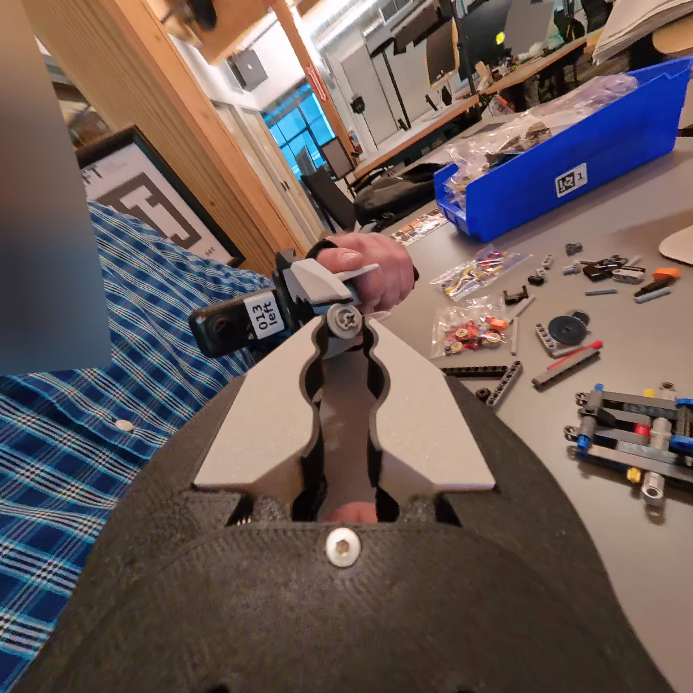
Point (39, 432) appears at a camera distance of 16.1 centimetres.
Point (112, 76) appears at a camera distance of 58.6 centimetres.
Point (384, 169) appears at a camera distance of 186.9 centimetres.
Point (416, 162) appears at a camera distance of 165.8 centimetres.
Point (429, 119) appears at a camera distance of 210.9 centimetres.
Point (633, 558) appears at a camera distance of 14.9 centimetres.
